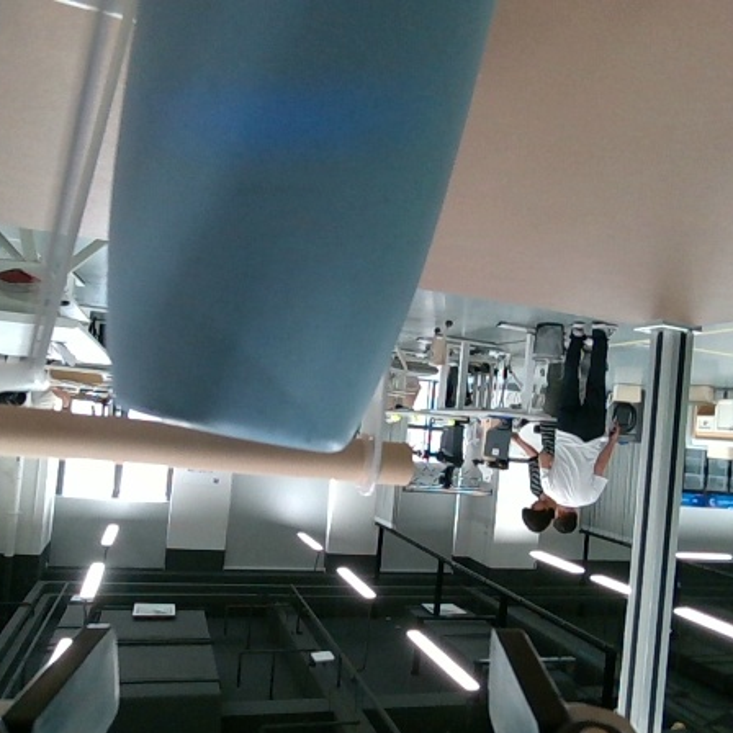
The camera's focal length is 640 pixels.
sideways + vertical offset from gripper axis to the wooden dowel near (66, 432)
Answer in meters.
0.065m left and 0.053m up
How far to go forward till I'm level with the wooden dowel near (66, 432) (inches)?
0.4in
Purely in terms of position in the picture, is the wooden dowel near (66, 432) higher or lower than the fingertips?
higher
